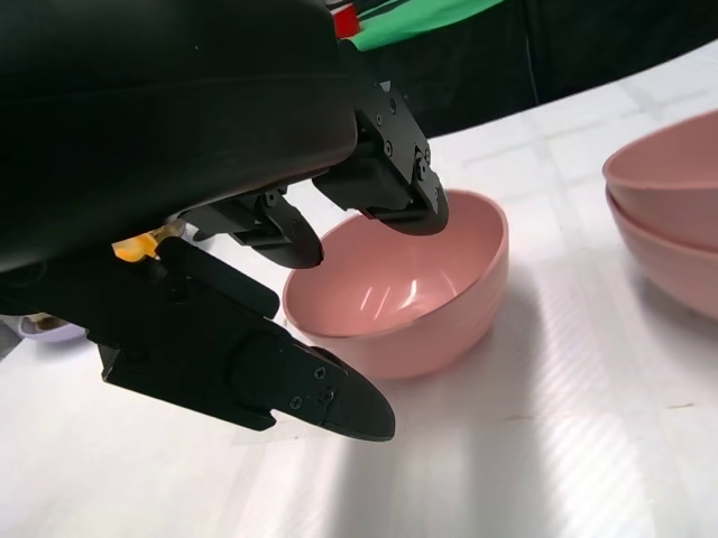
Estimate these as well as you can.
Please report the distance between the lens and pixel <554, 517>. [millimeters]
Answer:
150 mm
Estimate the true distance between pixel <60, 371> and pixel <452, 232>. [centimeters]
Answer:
38.1 cm
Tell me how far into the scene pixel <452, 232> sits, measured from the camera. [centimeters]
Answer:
25.0 cm
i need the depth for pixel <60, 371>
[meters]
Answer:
0.404 m
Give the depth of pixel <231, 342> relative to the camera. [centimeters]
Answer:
9.5 cm
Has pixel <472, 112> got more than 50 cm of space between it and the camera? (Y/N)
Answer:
Y
